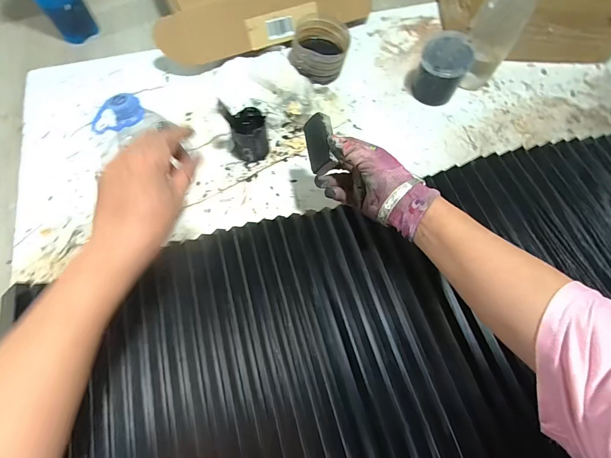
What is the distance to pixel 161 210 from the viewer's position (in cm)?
26.3

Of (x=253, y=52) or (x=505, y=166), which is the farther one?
(x=253, y=52)

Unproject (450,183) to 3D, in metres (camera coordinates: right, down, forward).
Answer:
(0.213, -0.067, 0.465)

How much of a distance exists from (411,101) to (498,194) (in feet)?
0.78

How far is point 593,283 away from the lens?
0.41 meters

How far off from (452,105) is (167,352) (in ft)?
2.00

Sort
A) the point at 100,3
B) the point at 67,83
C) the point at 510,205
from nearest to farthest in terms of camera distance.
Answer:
the point at 510,205
the point at 67,83
the point at 100,3

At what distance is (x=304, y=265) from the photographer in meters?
0.40

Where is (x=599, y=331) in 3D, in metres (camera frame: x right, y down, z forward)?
(0.219, 0.076, 0.235)

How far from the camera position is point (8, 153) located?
1.708 ft

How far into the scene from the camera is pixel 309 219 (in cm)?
43.1

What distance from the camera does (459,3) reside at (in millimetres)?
610

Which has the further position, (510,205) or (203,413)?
(510,205)

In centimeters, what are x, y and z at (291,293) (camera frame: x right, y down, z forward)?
(-1.7, 7.8, 38.5)

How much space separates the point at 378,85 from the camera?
599mm

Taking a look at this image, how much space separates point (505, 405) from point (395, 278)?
0.573ft

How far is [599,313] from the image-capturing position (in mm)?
241

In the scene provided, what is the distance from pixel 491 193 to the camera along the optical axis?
45.6cm

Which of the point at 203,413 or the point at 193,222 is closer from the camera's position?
the point at 203,413

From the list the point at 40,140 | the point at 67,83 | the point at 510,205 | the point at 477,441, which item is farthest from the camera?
the point at 67,83

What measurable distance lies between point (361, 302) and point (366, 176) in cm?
15.4

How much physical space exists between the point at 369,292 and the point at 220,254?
0.639ft

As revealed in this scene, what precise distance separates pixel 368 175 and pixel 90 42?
66.5 centimetres
